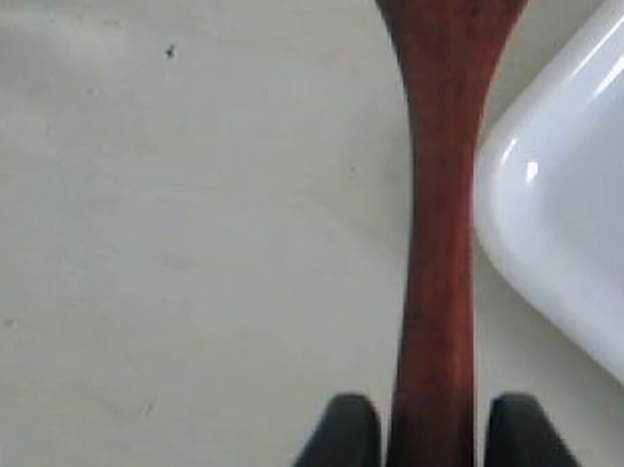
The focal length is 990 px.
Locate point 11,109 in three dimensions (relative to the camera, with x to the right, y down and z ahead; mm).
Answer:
(-88, -37, 307)

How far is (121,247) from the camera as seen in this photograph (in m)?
0.290

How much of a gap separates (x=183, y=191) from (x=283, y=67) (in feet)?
0.150

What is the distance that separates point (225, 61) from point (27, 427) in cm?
11.6

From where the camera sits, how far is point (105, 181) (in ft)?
0.968

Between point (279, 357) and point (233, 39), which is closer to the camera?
point (279, 357)

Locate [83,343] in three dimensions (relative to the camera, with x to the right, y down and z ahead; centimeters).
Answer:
(-6.3, 3.0, 28.7)

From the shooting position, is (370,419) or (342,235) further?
(342,235)

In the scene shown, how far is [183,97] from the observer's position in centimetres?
29.5

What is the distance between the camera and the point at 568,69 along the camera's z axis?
26.1 centimetres

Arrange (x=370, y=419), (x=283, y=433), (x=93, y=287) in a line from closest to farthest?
1. (x=370, y=419)
2. (x=283, y=433)
3. (x=93, y=287)

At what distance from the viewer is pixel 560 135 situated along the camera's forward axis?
0.860 feet

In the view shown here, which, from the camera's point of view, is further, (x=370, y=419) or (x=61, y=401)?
(x=61, y=401)

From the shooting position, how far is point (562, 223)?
0.259m

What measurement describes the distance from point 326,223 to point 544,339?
68 millimetres

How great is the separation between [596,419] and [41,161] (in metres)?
0.174

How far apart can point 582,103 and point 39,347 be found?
16.5 centimetres

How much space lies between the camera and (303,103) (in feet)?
0.936

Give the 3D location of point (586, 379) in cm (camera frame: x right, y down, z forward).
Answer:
(7.1, 3.8, 25.1)

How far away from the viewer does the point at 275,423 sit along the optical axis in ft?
0.881

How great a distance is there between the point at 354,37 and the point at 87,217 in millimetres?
92

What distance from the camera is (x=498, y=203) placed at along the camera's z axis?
25.7cm

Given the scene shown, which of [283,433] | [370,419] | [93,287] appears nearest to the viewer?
[370,419]
